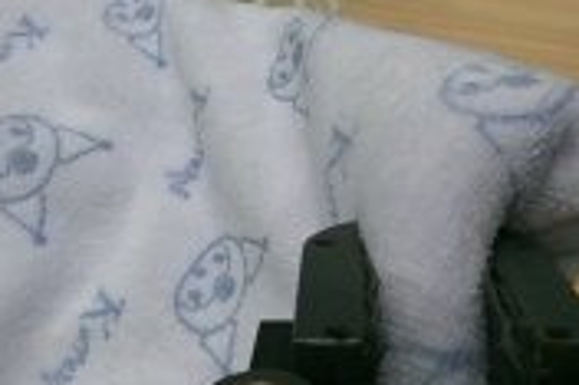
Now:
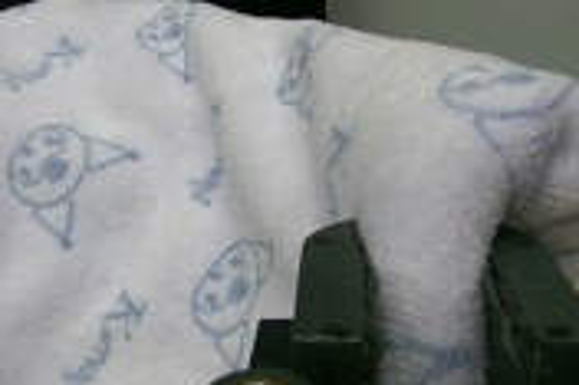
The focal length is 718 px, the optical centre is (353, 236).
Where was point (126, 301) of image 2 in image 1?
moved
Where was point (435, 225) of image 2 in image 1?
moved
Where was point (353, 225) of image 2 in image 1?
moved
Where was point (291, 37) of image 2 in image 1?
moved
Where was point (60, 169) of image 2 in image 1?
moved
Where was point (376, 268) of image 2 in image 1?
moved
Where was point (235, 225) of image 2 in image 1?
moved
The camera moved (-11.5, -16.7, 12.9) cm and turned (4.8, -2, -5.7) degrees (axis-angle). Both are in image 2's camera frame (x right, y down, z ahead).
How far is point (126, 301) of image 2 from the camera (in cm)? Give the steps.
In image 1: it moved, so can't triangulate
Estimated depth ≈ 14.7 cm
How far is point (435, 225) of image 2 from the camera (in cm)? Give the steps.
In image 1: it moved, so can't triangulate
Estimated depth ≈ 9.5 cm
